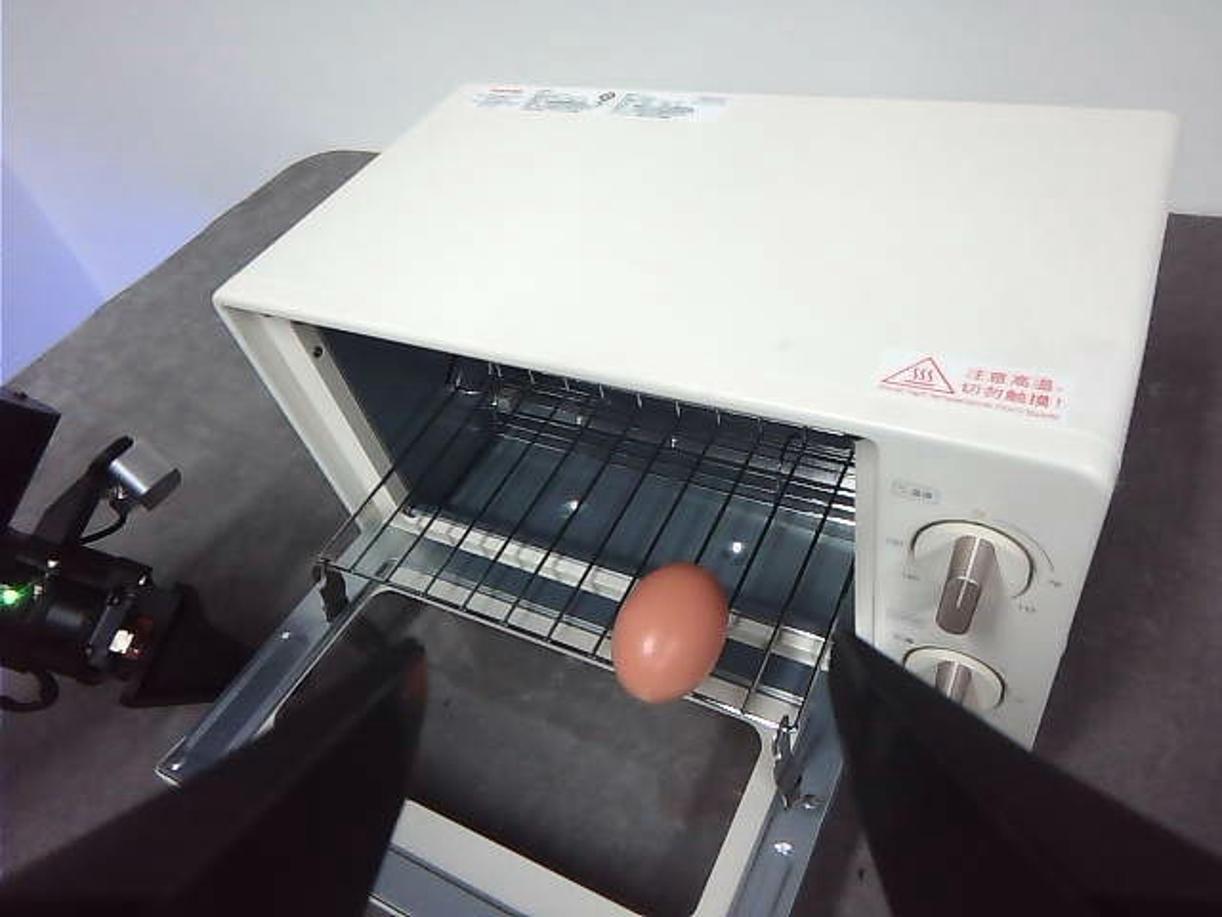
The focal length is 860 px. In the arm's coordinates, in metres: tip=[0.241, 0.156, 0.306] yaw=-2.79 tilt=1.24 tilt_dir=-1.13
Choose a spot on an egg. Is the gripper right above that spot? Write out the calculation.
Egg: at (669, 639)
Spot straight below the gripper: (720, 896)
Offset right in the picture ≈ -0.026 m
Offset up in the picture ≈ 0.142 m
Picture right, in the arm's axes = (cos(yaw), sin(yaw)) = (cos(-2.79), sin(-2.79)) = (-0.939, -0.344)
Picture up, in the arm's axes = (-sin(yaw), cos(yaw)) = (0.344, -0.939)
Move = offset right * picture right + offset up * picture up = -0.026 * (-0.939, -0.344) + 0.142 * (0.344, -0.939) = (0.073, -0.124) m
Goal = tip + move = (0.241, 0.156) + (0.073, -0.124) = (0.314, 0.032) m
Distance to move = sqrt(0.073^2 + (-0.124)^2) = 0.144 m
Lined up (within 0.02 m)? 0.144 >= 0.02, so no
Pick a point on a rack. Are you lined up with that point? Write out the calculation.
Rack: at (531, 491)
Spot straight below the gripper: (720, 896)
Offset right in the picture ≈ -0.118 m
Offset up in the picture ≈ 0.309 m
Picture right, in the arm's axes = (cos(yaw), sin(yaw)) = (cos(-2.79), sin(-2.79)) = (-0.939, -0.344)
Picture up, in the arm's axes = (-sin(yaw), cos(yaw)) = (0.344, -0.939)
Move = offset right * picture right + offset up * picture up = -0.118 * (-0.939, -0.344) + 0.309 * (0.344, -0.939) = (0.217, -0.250) m
Goal = tip + move = (0.241, 0.156) + (0.217, -0.250) = (0.458, -0.094) m
Distance to move = sqrt(0.217^2 + (-0.250)^2) = 0.331 m
Lined up (within 0.02 m)? 0.331 >= 0.02, so no
